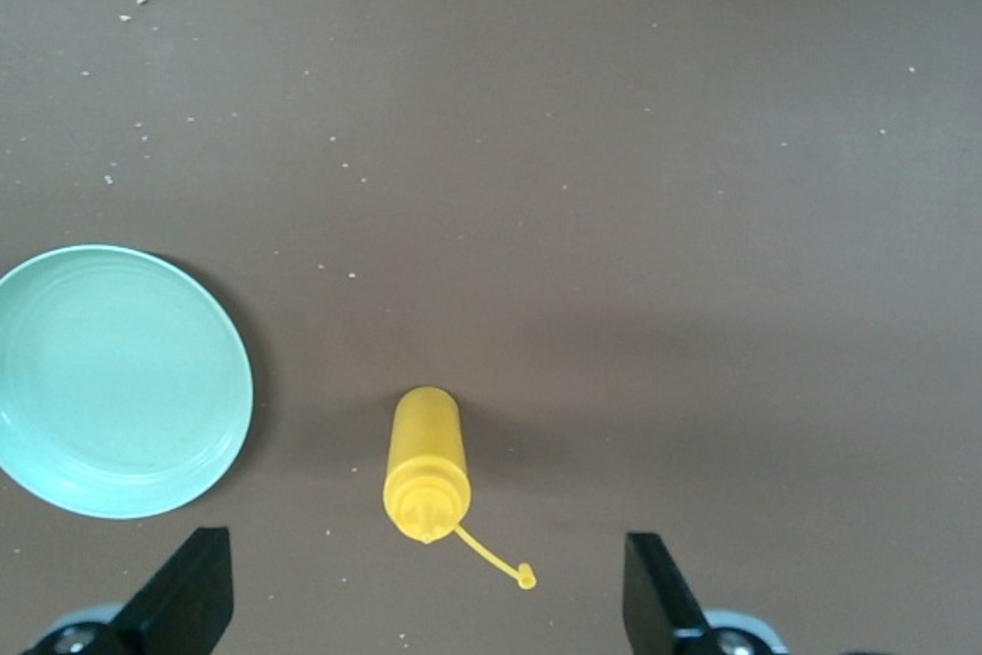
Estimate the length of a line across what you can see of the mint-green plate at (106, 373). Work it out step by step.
Actual size ≈ 19.8 cm
Opposite edges: (106, 246), (106, 517)
Size in the image = 517 − 246 = 271 px
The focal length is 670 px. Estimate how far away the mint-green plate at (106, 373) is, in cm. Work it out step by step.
Depth = focal length × actual size ÷ size in the image = 670 × 19.8 ÷ 271 = 49.0 cm
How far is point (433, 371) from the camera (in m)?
0.50
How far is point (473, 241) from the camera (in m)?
0.48
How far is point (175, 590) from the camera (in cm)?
12.2
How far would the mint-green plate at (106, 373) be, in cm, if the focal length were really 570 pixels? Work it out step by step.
Depth = focal length × actual size ÷ size in the image = 570 × 19.8 ÷ 271 = 41.6 cm
